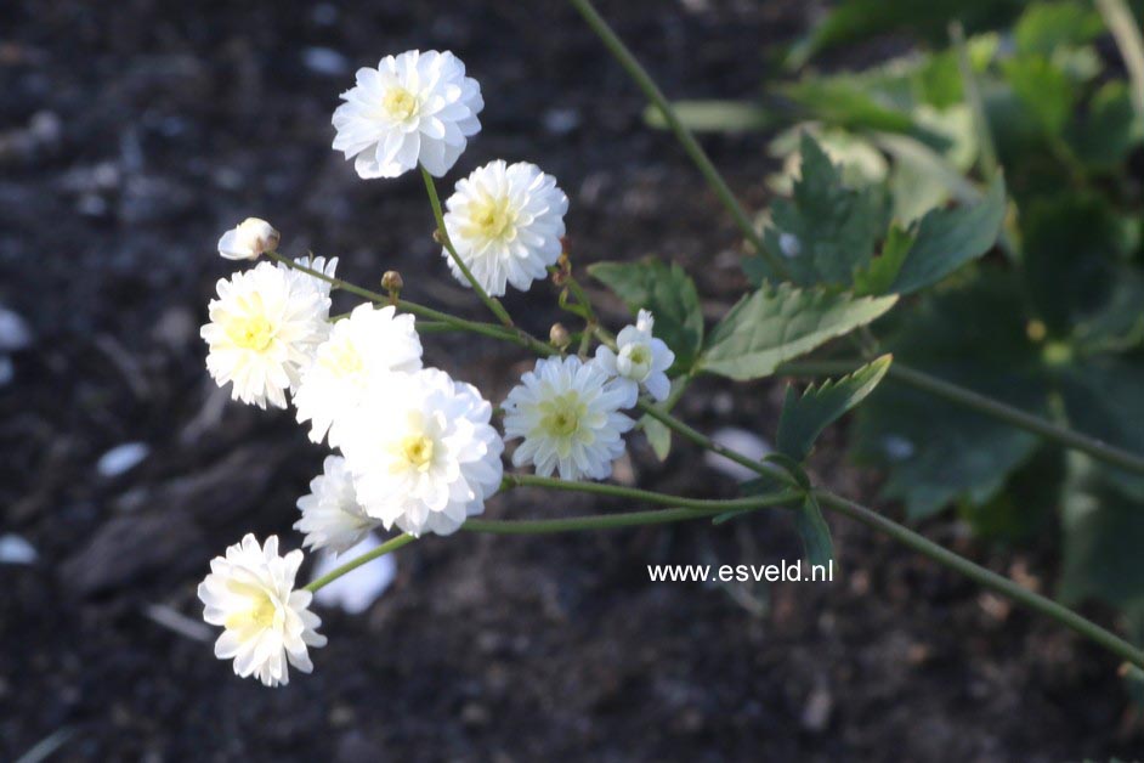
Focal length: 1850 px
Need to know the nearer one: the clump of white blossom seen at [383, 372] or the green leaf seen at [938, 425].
the clump of white blossom
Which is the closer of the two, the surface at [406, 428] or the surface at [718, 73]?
the surface at [406, 428]
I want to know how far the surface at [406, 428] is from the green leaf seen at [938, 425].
0.170 meters
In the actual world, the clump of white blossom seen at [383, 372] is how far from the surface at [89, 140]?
0.238 meters
